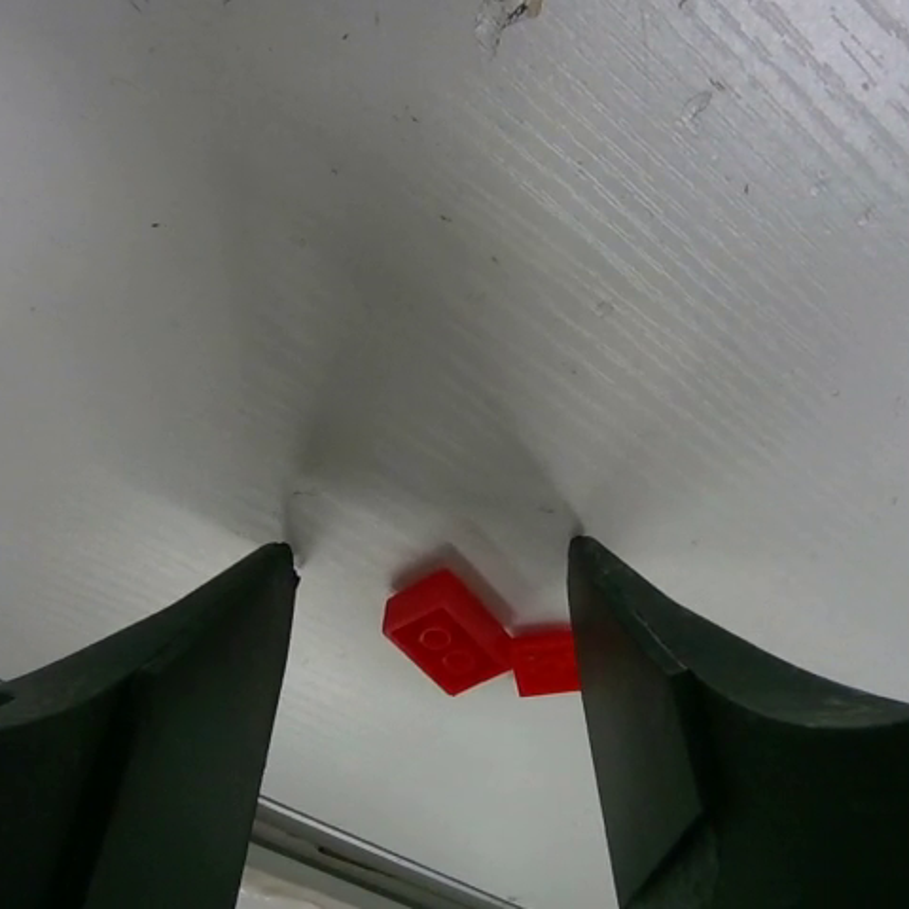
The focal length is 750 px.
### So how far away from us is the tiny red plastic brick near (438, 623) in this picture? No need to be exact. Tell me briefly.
The camera is separated from the tiny red plastic brick near (438, 623) by 15 cm.

